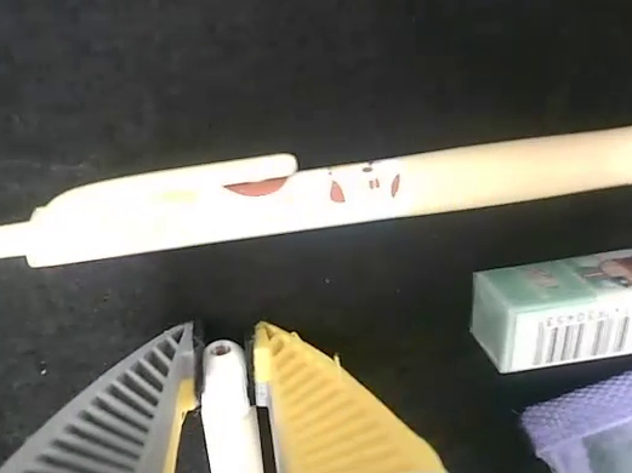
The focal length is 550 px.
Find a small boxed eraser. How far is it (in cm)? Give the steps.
Location: (570, 315)
Edges: (564, 258), (580, 361)
Size in the image = √((580 - 564)² + (361 - 258)²) = 104 px
Real size ≈ 2.4 cm
Distance = focal length × real size / size in the image = 550 × 2.4 / 104 = 12.7 cm
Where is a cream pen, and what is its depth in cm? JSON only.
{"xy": [314, 195], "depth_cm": 11.5}
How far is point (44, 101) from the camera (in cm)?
11.7
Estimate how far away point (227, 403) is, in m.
0.115
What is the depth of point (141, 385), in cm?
10.6
